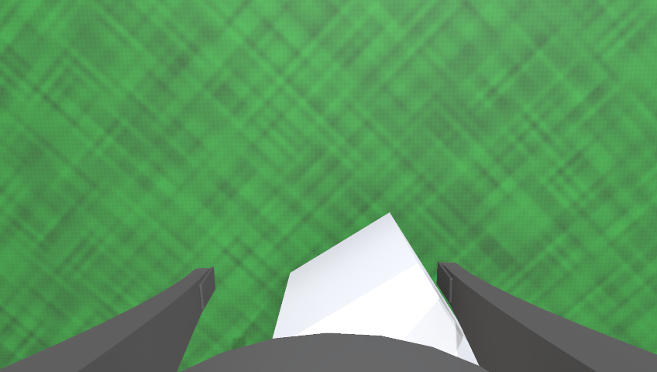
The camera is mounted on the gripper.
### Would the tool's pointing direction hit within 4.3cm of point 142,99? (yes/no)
No.

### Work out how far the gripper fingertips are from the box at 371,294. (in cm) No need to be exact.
2cm.

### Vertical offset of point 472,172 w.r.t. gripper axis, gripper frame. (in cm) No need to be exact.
Up: 3cm.

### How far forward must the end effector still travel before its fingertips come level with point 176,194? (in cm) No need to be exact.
5cm.

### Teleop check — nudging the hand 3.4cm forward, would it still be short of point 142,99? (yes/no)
Yes.

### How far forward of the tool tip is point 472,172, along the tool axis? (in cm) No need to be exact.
5cm.

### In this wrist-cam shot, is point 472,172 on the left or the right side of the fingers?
Right.

